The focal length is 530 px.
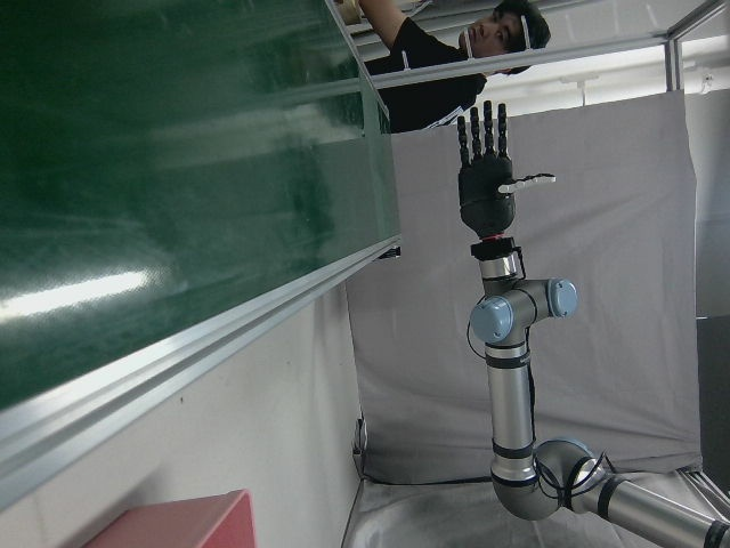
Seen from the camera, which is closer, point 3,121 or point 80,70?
point 3,121

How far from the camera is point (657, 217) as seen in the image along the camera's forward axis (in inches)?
53.45

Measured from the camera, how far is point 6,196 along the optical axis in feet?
0.346

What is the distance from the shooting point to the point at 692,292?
1366 mm

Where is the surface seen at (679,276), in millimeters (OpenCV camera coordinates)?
(813, 9, 1368)

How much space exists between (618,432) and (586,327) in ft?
1.005

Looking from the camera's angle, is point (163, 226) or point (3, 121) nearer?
point (3, 121)

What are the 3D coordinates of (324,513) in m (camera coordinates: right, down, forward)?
(-0.085, 0.479, 1.053)

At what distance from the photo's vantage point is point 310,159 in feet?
1.232

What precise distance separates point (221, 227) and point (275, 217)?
73 mm

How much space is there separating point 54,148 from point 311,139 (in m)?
0.276

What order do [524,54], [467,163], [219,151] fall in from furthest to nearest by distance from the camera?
[524,54] > [467,163] > [219,151]

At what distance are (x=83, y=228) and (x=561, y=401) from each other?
1.499 metres

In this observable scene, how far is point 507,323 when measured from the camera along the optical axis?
0.937 meters

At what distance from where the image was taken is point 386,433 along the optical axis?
1.540m

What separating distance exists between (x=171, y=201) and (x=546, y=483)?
1.039 metres

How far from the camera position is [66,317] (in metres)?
0.119

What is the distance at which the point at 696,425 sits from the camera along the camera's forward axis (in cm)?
141.1

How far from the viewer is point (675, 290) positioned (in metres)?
1.373

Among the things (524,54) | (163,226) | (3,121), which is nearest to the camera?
(3,121)

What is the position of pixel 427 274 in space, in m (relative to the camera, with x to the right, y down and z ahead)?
(0.166, 0.003, 1.452)

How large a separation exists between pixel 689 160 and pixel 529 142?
399 millimetres

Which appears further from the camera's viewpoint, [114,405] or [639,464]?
[639,464]
